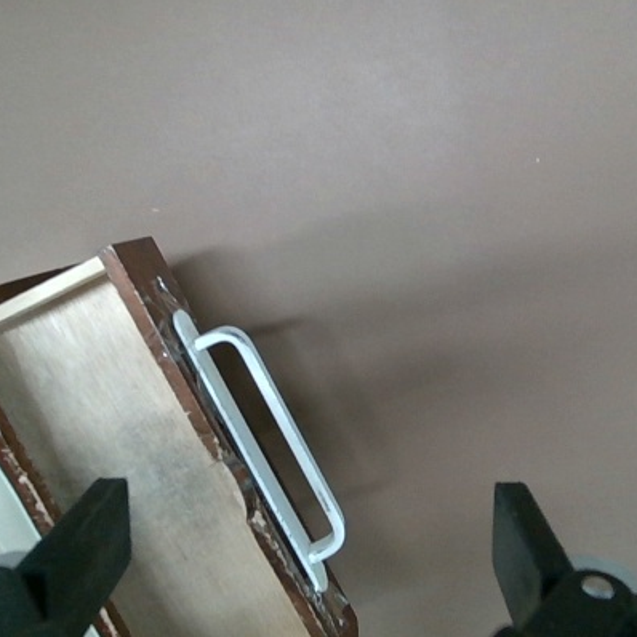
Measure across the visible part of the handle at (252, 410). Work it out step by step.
True span ≈ 15.8 cm
Opposite edges: (210, 332), (331, 554)
Span in pixels = √((331 - 210)² + (554 - 332)²) = 253 px
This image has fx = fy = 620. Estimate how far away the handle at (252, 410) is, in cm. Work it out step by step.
Distance from the camera = focal length · true span / span in pixels = 620 · 15.8 / 253 = 38.7 cm
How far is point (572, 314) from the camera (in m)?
0.552
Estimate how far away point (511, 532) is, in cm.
13.0
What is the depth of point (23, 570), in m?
0.108
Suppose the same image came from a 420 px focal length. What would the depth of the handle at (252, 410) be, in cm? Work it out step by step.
Distance from the camera = focal length · true span / span in pixels = 420 · 15.8 / 253 = 26.2 cm
